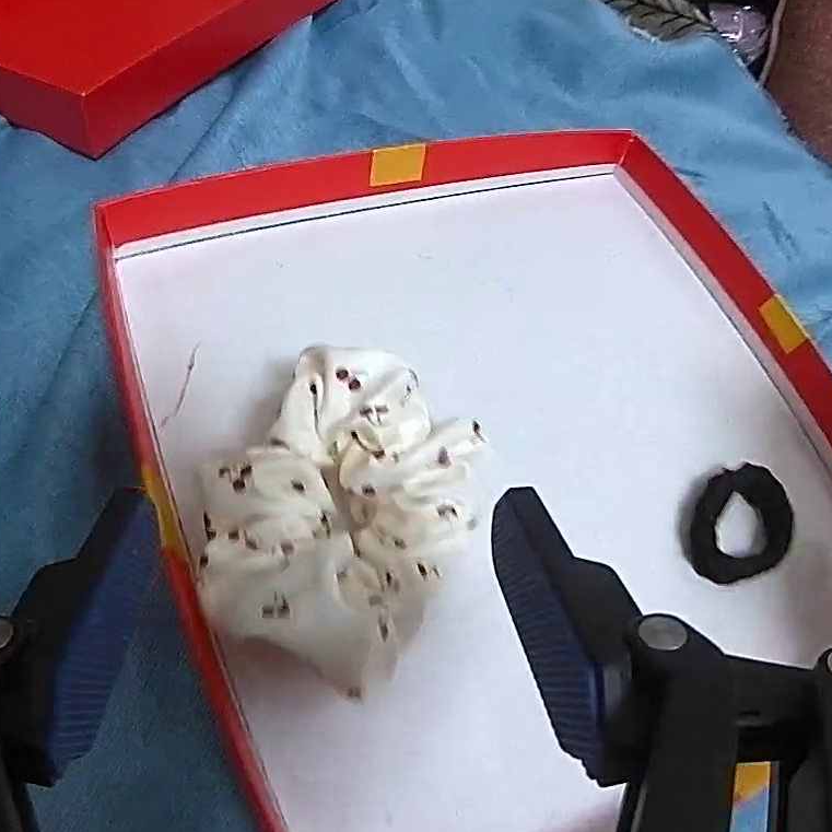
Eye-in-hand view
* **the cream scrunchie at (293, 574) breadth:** 5.7 cm
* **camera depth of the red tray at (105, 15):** 38.4 cm
